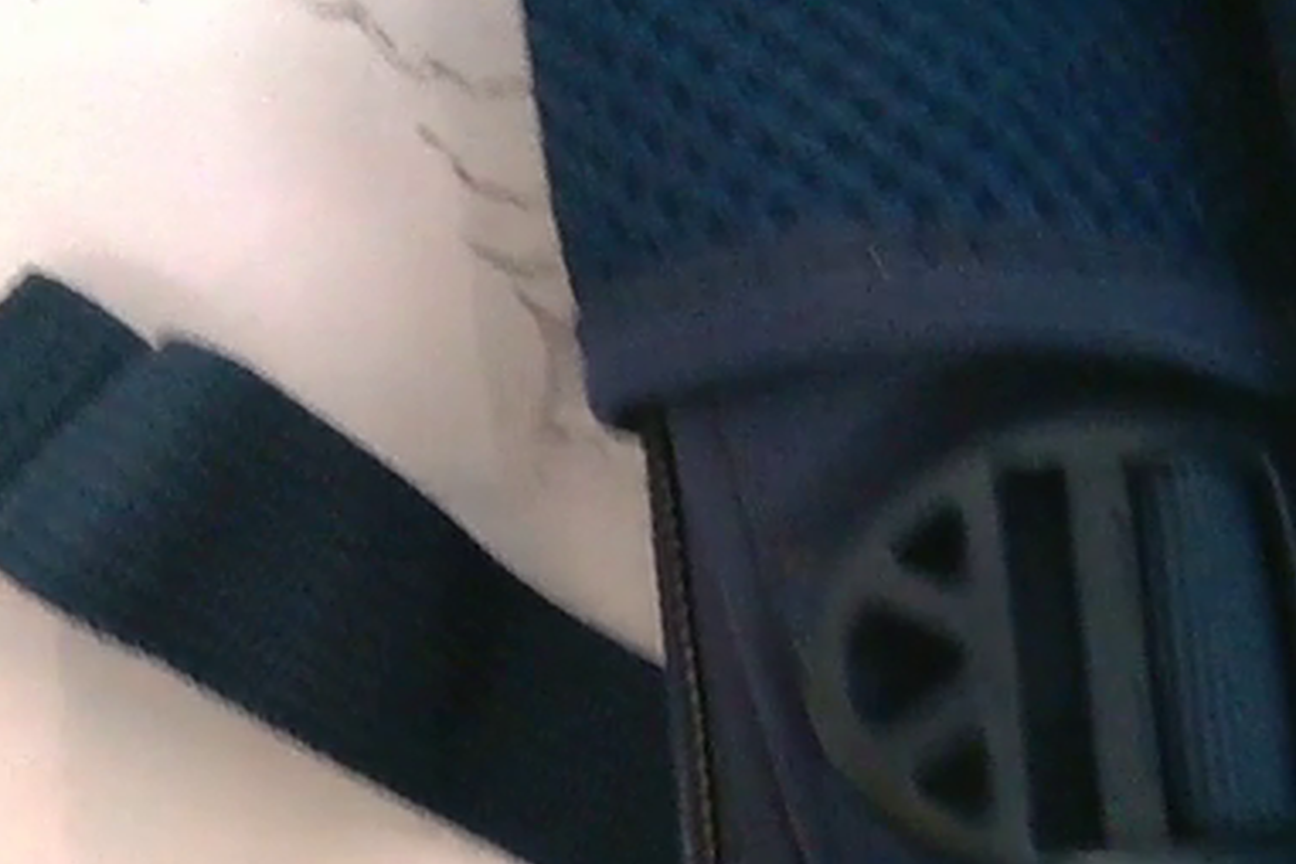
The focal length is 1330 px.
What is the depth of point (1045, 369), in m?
0.096
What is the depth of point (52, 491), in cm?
12.2
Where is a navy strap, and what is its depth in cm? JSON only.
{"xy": [260, 617], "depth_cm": 12.4}
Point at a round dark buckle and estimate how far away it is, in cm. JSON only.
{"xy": [1059, 671], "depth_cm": 9.5}
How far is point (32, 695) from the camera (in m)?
0.128
